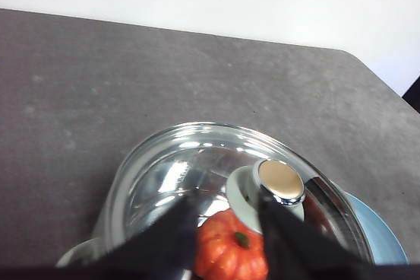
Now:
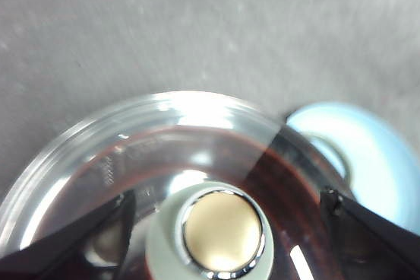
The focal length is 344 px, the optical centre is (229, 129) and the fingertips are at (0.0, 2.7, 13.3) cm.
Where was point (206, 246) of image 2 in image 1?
[272, 182]
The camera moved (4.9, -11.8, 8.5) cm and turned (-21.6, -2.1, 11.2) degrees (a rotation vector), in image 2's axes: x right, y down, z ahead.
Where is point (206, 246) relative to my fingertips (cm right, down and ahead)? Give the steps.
Same point in image 1: (272, 182)
Lens distortion: small
Without the rotation = (272, 182) rotated by (21.6, 2.1, -11.2) degrees = (283, 40)
Parallax in y = 40 - 246 = -206 px
Pixels from centre = 40 - 129 = -89 px
Depth = (focal length × move down - pixels from centre × move ahead) / parallax = (344 × (-11.8) - (-89) × 8.5) / (-206) = (-4059.2 - (-756.5)) / (-206) = -3302.7 / (-206) = 16.0 cm
Right of the camera = (x - centre x) × depth / focal length = (206 - 229) × 16.0 / 344 = -1.1 cm
Down from the camera = (y - centre y) × depth / focal length = (246 - 129) × 16.0 / 344 = 5.4 cm
From the fingertips = (right, down, depth) - fingertips = (-1.1, 5.4, 16.0) - (0.0, 2.7, 13.3) = (-1.1, 2.7, 2.7) cm
Is that point where the fingertips would close? no
